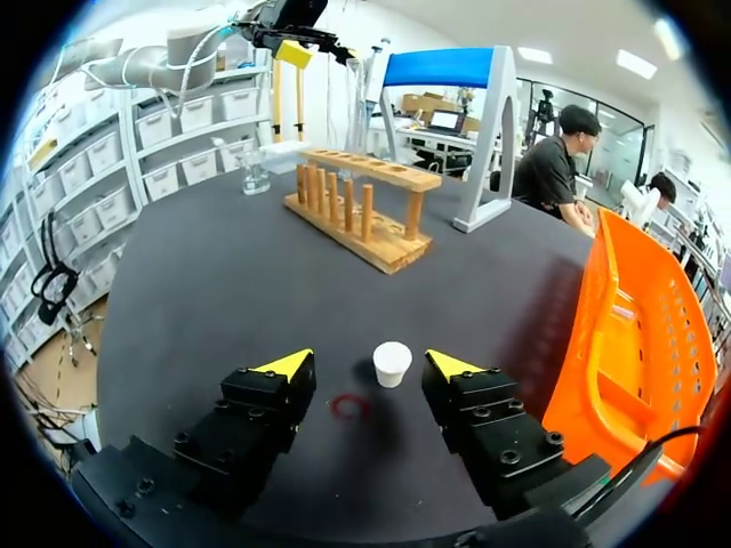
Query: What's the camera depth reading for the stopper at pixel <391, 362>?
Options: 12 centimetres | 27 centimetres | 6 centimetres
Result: 12 centimetres
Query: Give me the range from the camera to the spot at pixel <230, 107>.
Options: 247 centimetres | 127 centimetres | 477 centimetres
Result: 127 centimetres
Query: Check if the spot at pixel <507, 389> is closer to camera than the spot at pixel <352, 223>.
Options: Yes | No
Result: Yes
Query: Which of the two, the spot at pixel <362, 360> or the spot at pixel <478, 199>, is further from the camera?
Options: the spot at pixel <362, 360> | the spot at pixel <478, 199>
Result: the spot at pixel <478, 199>
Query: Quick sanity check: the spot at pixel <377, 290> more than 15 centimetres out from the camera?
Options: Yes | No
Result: Yes
